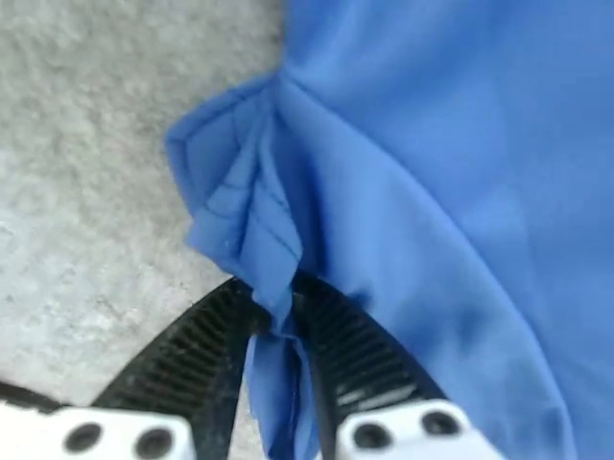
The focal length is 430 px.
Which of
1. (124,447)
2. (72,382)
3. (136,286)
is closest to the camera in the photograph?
(124,447)

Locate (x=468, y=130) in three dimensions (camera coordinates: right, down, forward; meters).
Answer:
(0.035, -0.020, 0.091)

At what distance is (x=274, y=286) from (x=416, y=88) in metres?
0.06

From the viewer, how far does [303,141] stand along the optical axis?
0.301 feet

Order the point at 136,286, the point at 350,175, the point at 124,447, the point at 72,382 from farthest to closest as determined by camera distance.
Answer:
the point at 72,382 > the point at 136,286 > the point at 350,175 > the point at 124,447

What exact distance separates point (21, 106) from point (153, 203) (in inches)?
1.36

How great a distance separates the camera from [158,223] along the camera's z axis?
0.11 meters

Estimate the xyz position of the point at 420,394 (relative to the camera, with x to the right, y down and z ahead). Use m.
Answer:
(0.023, 0.033, 0.085)

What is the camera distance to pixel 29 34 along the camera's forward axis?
86 millimetres

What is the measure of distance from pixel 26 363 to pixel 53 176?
0.09 metres

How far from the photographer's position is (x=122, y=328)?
138mm

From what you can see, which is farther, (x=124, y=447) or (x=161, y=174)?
(x=161, y=174)

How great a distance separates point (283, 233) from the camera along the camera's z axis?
10.2 centimetres

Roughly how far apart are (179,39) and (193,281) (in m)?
0.06

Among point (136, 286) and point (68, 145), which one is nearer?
point (68, 145)

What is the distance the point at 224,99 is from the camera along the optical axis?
0.288 feet

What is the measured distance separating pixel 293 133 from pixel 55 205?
0.07 metres

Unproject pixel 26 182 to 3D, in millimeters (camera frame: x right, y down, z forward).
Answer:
(-68, -11, 108)

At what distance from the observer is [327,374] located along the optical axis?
0.09 m

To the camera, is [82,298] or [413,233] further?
[82,298]

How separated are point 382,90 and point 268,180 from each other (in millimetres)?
31

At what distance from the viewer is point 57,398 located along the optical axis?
0.17m

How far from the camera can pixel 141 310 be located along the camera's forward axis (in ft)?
0.43
